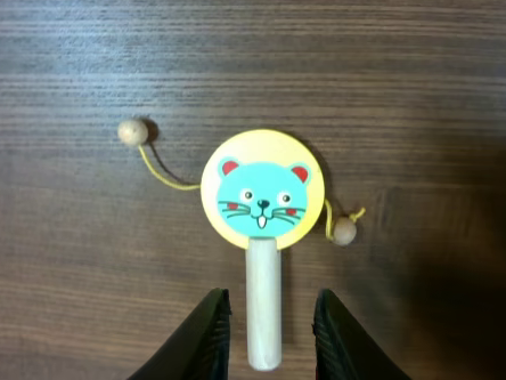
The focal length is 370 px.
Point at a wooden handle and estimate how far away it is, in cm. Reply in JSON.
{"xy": [263, 255], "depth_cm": 15.4}
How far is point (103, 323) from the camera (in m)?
0.179
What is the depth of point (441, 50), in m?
0.146
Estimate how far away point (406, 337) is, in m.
0.174
